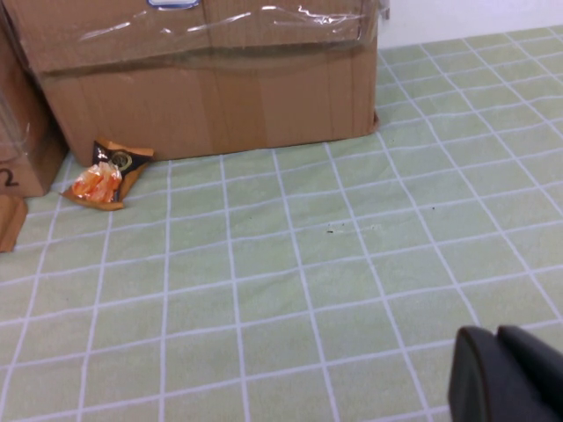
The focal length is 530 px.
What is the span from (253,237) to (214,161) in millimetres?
117

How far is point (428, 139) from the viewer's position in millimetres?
487

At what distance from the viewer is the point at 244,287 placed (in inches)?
14.76

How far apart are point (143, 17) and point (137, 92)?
0.068 metres

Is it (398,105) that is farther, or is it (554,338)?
(398,105)

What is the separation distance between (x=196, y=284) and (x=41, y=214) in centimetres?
17.6

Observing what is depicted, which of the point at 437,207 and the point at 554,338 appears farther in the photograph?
the point at 437,207

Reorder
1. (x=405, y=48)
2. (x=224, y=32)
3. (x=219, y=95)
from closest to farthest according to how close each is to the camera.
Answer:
(x=224, y=32), (x=219, y=95), (x=405, y=48)

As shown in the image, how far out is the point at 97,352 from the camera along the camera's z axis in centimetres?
34.8

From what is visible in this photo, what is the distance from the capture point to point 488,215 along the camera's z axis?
1.324 feet

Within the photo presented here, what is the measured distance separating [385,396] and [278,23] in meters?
0.280

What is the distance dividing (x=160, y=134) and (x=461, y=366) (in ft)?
1.359

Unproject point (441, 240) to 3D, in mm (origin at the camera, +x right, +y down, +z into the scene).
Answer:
(118, 12, 390)

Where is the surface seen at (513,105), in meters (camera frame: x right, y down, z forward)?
(0.223, -0.112, 0.514)

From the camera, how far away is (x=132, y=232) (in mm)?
433

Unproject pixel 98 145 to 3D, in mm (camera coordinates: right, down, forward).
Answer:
(-162, -70, 480)

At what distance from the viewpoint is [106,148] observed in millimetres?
481

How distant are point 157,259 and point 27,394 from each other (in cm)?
12.5

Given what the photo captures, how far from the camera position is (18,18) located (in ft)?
1.321

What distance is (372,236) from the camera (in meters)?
0.399

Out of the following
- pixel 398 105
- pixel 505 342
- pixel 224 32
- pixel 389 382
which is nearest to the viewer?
pixel 505 342

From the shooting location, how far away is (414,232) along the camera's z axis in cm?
39.8

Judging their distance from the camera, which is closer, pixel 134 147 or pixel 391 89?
pixel 134 147
